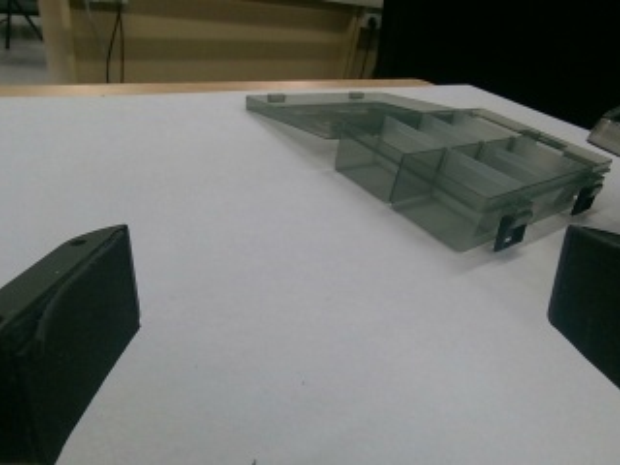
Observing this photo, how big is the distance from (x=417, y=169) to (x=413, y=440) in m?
0.170

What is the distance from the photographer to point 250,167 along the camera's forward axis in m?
0.319

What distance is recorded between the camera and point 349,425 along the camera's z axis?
15.5 centimetres

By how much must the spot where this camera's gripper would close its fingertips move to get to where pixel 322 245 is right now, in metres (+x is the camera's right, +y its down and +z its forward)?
(0.001, 0.005, 0.138)

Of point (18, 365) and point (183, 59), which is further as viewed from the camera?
point (183, 59)

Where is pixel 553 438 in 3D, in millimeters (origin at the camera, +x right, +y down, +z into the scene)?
(95, 81, 167)

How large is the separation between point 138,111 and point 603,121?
364 mm

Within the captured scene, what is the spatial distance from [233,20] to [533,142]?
146.1 cm

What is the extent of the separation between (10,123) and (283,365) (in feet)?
0.941

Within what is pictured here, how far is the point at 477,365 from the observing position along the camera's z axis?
7.56 inches

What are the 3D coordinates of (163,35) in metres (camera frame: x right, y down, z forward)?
(-0.509, -0.684, 1.440)

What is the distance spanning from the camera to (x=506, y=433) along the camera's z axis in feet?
0.540

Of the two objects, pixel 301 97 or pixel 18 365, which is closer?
pixel 18 365

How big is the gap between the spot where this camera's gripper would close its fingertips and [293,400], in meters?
0.079

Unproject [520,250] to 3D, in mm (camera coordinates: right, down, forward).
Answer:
(141, 12, 286)

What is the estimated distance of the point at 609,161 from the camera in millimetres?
342

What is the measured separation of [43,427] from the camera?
5.9 centimetres

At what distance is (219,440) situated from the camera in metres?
0.140

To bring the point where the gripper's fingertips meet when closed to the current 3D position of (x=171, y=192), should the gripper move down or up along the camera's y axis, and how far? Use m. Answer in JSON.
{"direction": "up", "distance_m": 0.028}

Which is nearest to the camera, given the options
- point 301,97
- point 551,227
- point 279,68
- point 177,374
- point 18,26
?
point 177,374

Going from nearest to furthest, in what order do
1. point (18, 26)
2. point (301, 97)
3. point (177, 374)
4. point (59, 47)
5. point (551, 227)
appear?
point (177, 374)
point (551, 227)
point (301, 97)
point (59, 47)
point (18, 26)

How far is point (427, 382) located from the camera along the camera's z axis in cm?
17.8

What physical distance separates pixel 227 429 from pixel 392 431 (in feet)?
0.198

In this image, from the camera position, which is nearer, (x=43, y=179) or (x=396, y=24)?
(x=43, y=179)

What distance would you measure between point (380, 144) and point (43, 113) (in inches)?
10.56

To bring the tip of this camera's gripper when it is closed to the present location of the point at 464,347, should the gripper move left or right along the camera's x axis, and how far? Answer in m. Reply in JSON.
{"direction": "right", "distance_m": 0.066}

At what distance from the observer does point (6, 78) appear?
216.8 centimetres
